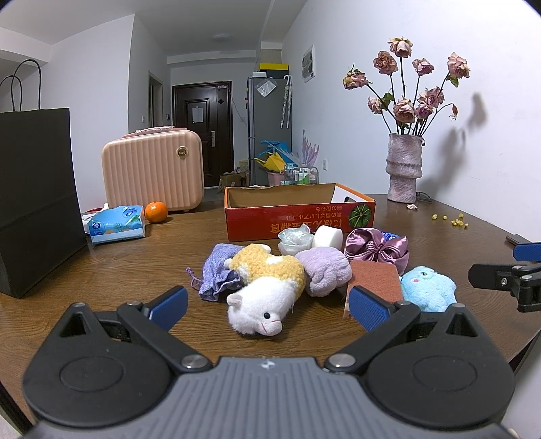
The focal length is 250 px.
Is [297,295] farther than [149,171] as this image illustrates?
No

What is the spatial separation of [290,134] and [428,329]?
3.366 metres

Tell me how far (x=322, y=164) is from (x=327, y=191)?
1576mm

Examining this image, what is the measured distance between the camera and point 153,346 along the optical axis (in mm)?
64

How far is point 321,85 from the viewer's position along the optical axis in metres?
1.981

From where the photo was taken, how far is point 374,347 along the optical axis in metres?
0.065

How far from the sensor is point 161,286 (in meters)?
0.351

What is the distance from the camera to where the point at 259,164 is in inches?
124.19

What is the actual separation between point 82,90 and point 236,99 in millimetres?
3038

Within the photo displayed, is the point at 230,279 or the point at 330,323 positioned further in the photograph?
the point at 230,279

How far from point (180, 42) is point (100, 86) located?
5.982 ft

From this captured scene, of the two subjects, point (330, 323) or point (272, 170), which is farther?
point (272, 170)

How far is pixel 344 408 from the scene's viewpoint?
4.2 cm

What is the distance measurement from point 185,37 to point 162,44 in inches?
17.93

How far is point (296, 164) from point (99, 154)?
2.315 m

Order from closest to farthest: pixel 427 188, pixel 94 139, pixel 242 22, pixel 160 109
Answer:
pixel 427 188 < pixel 94 139 < pixel 242 22 < pixel 160 109

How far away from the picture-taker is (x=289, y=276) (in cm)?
28.8

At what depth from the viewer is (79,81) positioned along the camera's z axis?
202.6 centimetres

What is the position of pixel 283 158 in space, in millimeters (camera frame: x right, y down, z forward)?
(168, -784, 2866)

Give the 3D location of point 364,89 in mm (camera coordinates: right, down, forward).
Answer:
(589, -848, 1328)

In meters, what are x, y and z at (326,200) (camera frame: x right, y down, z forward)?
(0.173, -0.076, 0.748)

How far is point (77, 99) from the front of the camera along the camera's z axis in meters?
2.099

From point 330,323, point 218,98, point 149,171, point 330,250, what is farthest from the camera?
point 218,98
